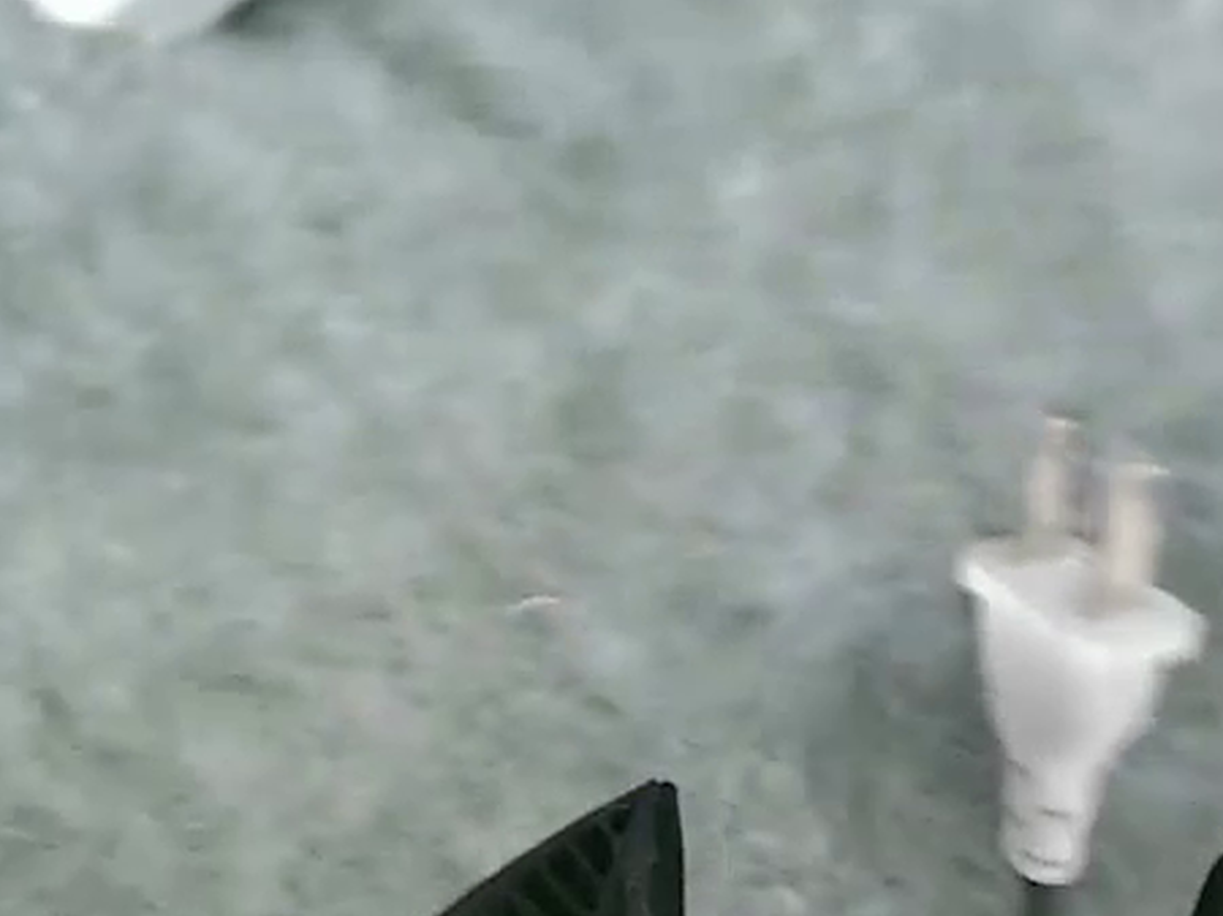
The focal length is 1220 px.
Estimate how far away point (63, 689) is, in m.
0.147
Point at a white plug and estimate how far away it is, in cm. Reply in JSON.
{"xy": [1083, 637], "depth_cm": 14.3}
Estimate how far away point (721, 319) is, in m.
0.128
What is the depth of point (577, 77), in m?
0.119
